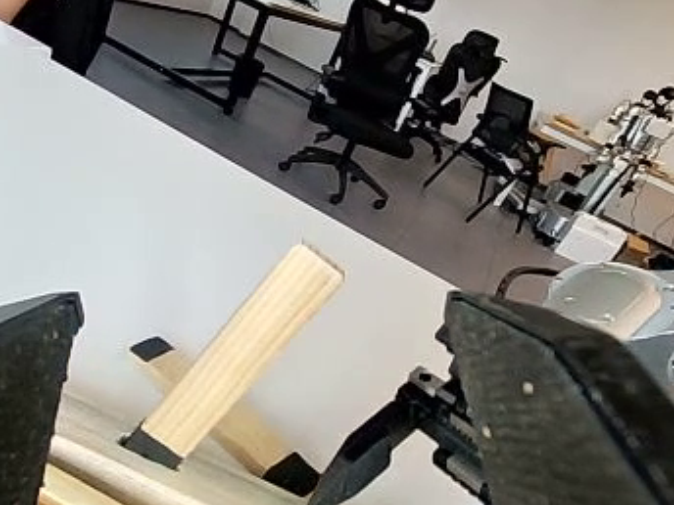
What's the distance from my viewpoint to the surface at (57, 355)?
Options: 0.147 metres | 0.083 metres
0.083 metres

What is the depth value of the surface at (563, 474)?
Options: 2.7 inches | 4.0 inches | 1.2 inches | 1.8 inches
2.7 inches

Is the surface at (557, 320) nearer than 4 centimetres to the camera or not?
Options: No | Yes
No

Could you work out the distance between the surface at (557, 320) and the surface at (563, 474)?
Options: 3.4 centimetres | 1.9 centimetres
1.9 centimetres

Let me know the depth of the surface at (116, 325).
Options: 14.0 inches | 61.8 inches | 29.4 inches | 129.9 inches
14.0 inches

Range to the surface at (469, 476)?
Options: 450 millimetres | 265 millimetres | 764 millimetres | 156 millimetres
265 millimetres

